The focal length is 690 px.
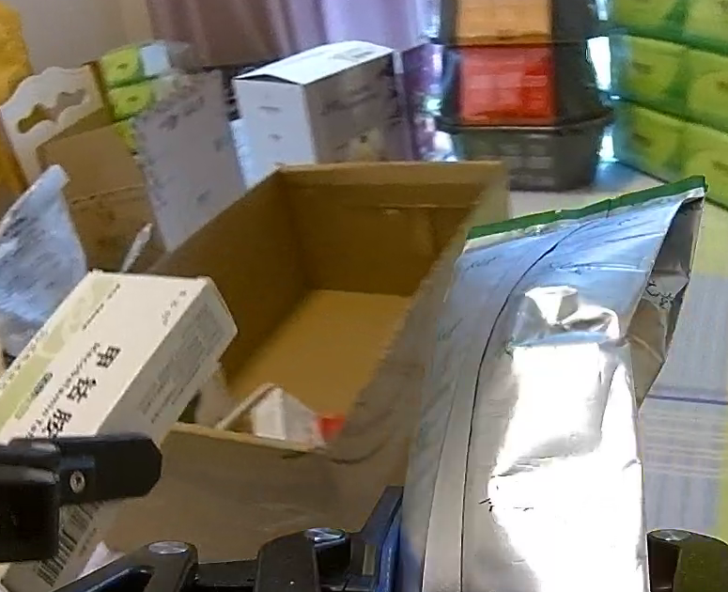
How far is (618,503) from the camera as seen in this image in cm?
9.0

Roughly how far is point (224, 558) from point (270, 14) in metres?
1.685

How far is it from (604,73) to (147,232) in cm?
90.8

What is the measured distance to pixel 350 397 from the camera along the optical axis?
52.8 cm

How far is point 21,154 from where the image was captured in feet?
4.694

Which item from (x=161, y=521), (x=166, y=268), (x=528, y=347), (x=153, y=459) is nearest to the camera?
(x=528, y=347)

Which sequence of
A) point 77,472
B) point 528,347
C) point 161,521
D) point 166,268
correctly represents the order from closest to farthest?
point 528,347, point 77,472, point 161,521, point 166,268

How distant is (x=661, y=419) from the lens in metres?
0.440

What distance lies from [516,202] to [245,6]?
1.404 meters

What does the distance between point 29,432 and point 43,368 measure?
1.12 inches

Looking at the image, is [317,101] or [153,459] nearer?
[153,459]

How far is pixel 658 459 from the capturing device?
0.409m

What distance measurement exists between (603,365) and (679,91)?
67.6cm

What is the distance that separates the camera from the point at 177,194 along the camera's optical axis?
1.409 meters

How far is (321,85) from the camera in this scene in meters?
0.697

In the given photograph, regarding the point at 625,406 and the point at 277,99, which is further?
the point at 277,99

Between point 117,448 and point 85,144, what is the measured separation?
127.0 cm

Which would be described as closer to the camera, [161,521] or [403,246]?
[161,521]

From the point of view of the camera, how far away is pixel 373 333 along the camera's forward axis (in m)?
0.597

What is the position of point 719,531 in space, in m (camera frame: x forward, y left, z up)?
(0.348, -0.199, -0.135)

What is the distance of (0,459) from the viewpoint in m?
0.142

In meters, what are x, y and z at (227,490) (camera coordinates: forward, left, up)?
(0.329, 0.068, -0.093)

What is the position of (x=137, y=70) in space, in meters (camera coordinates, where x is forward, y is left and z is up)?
(1.511, 0.536, 0.517)
